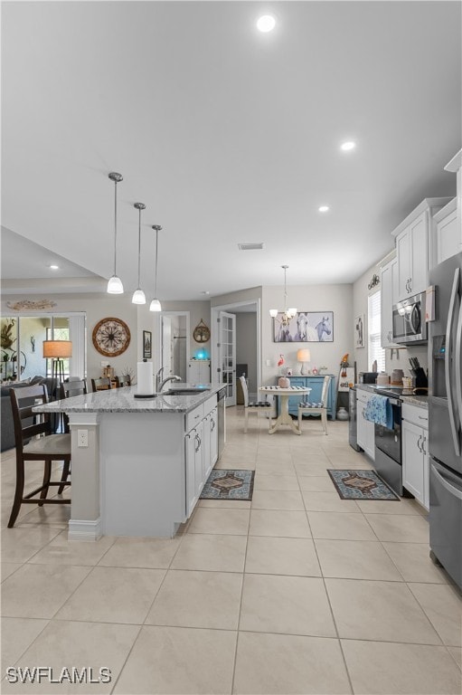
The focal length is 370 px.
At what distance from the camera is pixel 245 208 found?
12.3ft

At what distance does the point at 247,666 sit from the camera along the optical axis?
4.86 feet

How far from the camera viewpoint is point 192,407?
8.49 feet

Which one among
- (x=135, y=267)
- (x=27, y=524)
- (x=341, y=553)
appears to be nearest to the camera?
(x=341, y=553)

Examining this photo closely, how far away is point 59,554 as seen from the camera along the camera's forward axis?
7.73 ft

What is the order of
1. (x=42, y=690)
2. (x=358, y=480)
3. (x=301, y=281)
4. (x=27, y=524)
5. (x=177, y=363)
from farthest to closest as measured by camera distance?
(x=177, y=363), (x=301, y=281), (x=358, y=480), (x=27, y=524), (x=42, y=690)

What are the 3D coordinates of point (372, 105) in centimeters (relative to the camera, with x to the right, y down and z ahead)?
(84, -144, 221)

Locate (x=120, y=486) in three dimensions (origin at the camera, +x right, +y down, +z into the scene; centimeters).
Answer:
(-77, 97, 259)

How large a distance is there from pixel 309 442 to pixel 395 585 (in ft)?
11.1

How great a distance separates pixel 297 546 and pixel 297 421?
4.65 m

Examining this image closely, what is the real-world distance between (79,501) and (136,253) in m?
3.64

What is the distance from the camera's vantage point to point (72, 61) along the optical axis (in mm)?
1857

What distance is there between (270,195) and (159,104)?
1.50 metres

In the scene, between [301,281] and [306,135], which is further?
[301,281]

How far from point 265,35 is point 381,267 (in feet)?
11.4

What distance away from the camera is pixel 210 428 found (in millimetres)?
3639

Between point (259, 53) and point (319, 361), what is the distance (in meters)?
6.20

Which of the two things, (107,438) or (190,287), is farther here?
(190,287)

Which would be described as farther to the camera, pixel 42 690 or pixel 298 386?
pixel 298 386

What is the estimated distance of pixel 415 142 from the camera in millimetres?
2602

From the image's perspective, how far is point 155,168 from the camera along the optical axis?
2.92 meters

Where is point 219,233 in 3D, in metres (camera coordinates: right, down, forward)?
(-0.14, -1.37, 4.47)

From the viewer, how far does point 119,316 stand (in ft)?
27.2
